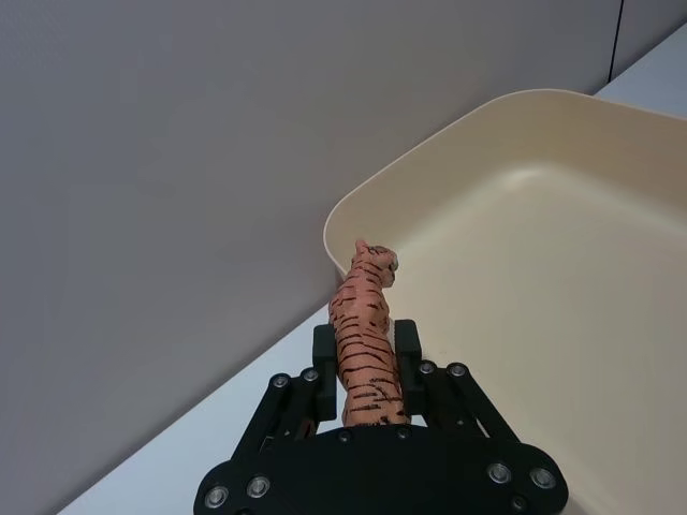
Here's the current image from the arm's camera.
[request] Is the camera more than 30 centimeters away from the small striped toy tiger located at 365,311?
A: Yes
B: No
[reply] B
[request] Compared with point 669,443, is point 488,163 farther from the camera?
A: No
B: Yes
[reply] B
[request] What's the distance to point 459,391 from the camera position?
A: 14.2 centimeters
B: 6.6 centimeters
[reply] A
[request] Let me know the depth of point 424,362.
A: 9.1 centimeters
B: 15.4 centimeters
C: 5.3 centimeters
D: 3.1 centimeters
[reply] B
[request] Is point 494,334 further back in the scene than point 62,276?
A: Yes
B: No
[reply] A
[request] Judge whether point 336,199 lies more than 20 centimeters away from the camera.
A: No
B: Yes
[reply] B
